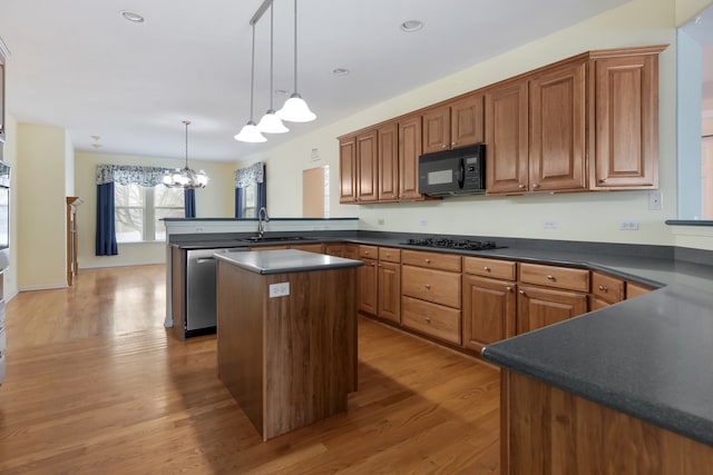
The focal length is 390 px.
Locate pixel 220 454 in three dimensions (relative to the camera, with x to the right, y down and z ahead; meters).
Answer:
(-0.66, 1.04, 1.85)

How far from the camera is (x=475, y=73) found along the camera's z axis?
3736 millimetres

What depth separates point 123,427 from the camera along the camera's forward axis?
81.6 inches

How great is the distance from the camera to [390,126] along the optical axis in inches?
167

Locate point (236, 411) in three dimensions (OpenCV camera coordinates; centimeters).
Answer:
(-70, 102, 227)

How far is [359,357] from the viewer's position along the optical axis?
123 inches

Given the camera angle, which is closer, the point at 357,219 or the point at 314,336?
the point at 314,336

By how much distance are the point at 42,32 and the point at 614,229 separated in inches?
182

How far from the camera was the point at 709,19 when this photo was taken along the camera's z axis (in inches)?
91.1

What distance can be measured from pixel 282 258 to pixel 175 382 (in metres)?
1.20

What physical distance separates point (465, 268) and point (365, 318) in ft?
5.20

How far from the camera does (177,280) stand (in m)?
3.78

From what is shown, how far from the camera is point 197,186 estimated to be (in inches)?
269

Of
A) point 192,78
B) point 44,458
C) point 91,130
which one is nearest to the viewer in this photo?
point 44,458

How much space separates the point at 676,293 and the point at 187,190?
958 cm

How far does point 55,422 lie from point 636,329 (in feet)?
8.97

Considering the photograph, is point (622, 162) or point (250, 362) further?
point (622, 162)

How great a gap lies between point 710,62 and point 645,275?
2.99 m

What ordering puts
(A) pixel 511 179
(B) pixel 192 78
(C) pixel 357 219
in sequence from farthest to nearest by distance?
(C) pixel 357 219 → (B) pixel 192 78 → (A) pixel 511 179

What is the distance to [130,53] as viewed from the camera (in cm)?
345

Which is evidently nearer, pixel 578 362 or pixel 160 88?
pixel 578 362

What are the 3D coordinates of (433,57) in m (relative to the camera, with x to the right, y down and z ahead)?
(0.71, -1.65, 3.52)

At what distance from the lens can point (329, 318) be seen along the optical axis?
85.8 inches
